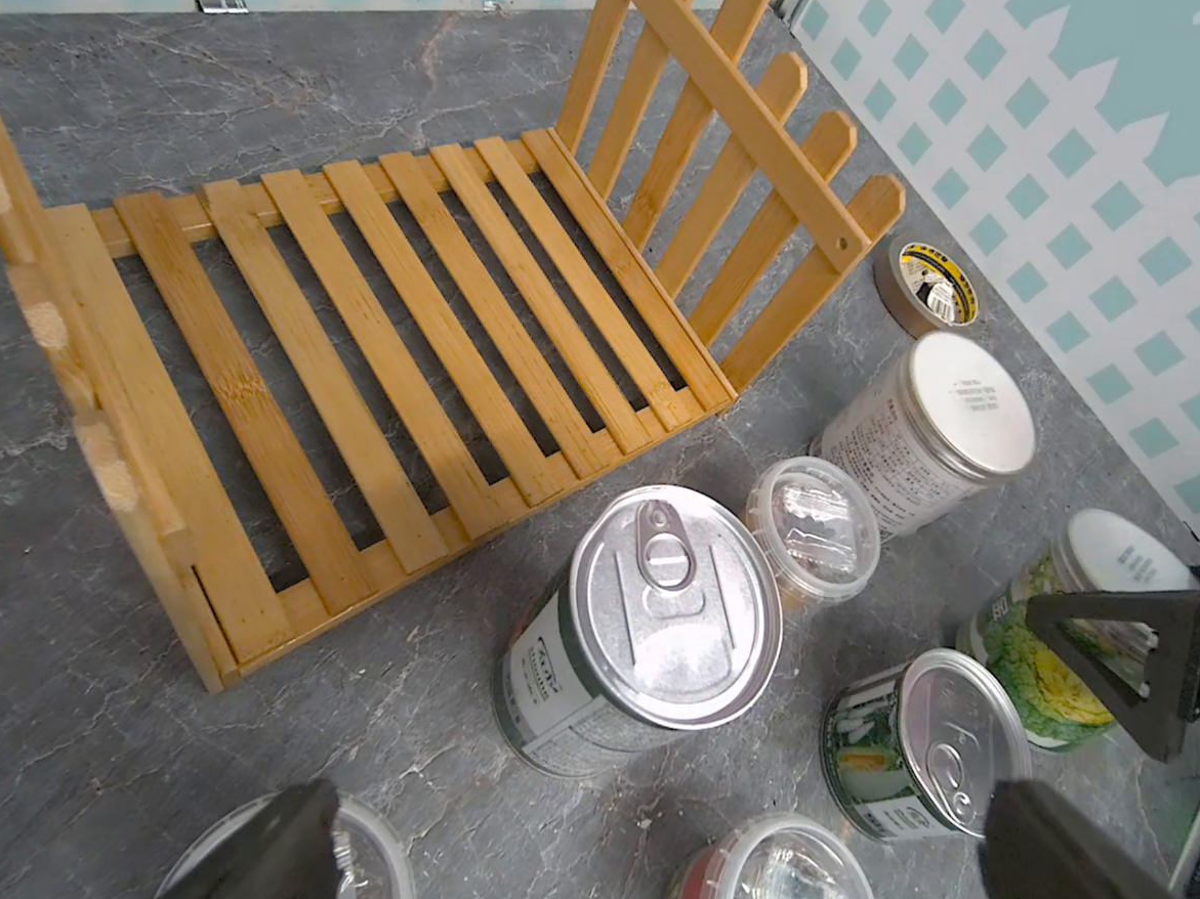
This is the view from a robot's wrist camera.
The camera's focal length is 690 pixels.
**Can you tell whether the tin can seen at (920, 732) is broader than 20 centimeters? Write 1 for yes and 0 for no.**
0

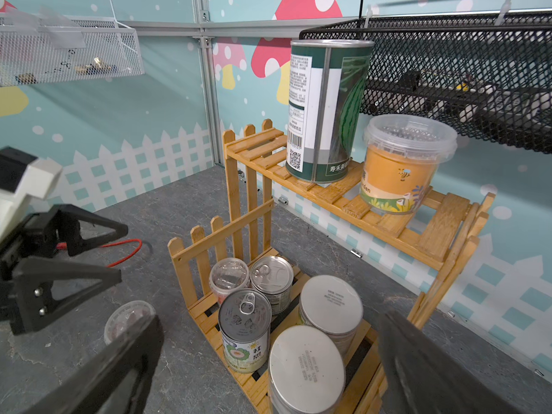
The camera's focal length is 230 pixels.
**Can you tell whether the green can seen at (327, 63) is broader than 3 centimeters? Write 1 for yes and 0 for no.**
1

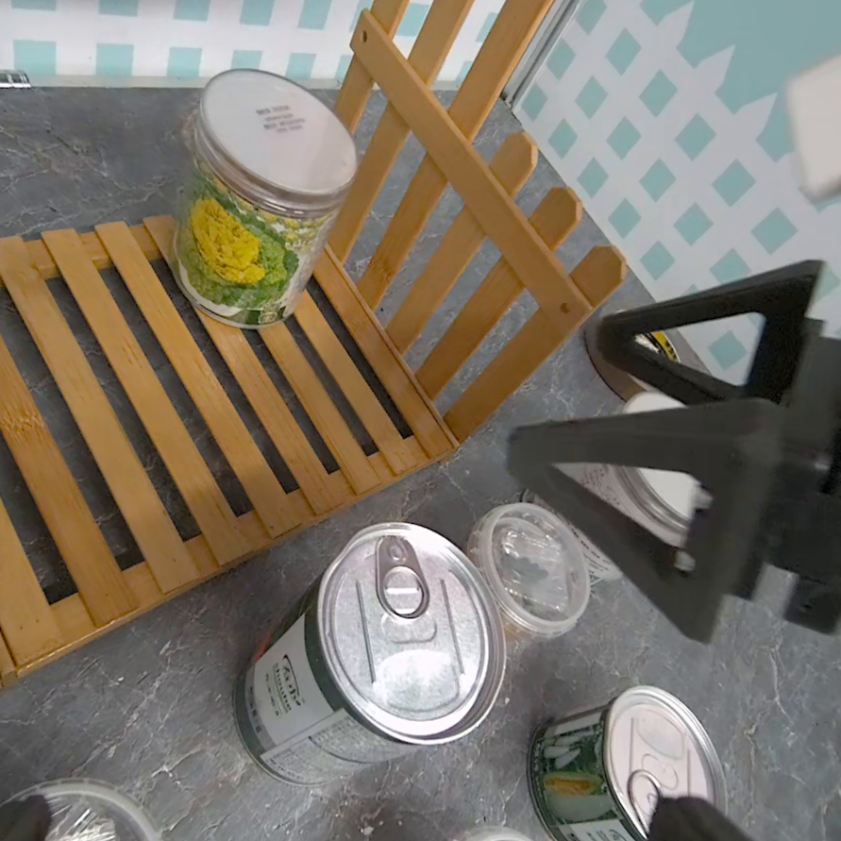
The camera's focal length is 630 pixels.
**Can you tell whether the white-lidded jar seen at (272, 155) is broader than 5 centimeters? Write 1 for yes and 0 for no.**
1

